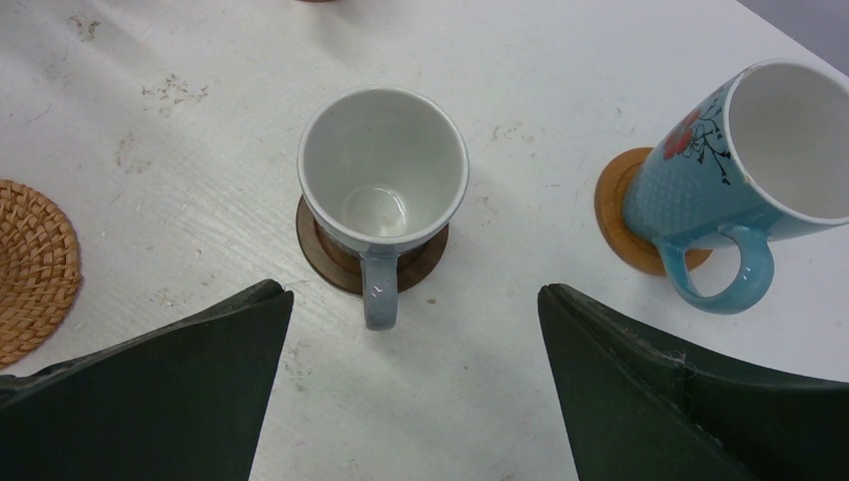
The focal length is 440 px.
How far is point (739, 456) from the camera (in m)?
0.060
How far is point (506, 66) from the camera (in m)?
0.310
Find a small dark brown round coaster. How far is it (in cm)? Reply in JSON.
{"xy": [331, 261], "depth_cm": 24.8}
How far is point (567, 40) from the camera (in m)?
0.325
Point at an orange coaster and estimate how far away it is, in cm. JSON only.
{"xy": [635, 251], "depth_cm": 28.1}
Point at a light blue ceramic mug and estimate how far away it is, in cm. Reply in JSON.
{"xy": [741, 182], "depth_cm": 18.5}
